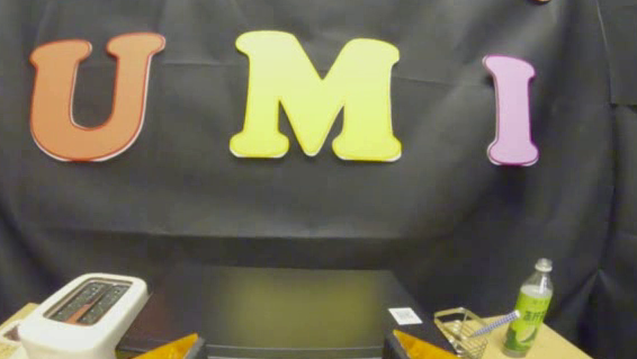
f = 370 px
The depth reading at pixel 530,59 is 0.79m.
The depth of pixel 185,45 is 0.69m.
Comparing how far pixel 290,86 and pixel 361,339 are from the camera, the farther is pixel 290,86.
